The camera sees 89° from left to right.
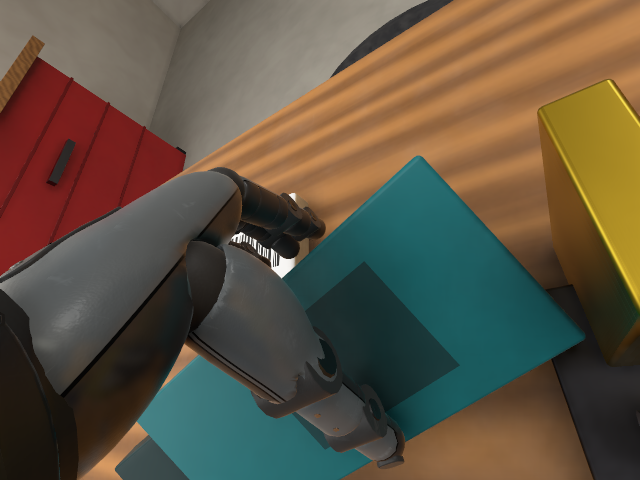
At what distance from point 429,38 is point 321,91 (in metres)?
0.13

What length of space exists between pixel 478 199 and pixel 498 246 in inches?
4.99

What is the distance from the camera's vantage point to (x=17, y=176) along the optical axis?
1.64 metres

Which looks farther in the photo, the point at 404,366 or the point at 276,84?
the point at 276,84

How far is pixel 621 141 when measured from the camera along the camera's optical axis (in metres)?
0.09

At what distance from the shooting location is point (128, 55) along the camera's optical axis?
349.8 centimetres

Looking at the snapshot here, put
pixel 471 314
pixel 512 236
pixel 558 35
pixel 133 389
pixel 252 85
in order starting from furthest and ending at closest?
pixel 252 85 > pixel 558 35 > pixel 512 236 > pixel 471 314 > pixel 133 389

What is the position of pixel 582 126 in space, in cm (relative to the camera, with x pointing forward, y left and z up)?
(9.6, -7.6, 3.3)

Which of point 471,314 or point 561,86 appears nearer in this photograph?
point 471,314

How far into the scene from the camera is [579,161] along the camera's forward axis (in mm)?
92

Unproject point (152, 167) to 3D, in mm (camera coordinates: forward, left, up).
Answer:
(2322, 1186, 513)

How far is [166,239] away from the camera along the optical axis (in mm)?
78

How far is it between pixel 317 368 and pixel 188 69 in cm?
407.7

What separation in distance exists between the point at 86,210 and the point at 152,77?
252.1 centimetres

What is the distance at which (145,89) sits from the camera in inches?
139.89

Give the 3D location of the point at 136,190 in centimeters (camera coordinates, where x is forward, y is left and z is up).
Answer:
(216.6, 121.2, 32.7)

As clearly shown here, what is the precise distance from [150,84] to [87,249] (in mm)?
4362

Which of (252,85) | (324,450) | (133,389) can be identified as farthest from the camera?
(252,85)

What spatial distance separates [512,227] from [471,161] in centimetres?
6.2

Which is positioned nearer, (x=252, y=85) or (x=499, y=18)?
(x=499, y=18)

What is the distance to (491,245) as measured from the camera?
11.8 cm

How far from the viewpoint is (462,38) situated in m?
0.30

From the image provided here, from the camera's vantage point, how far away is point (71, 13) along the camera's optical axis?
308.9 cm
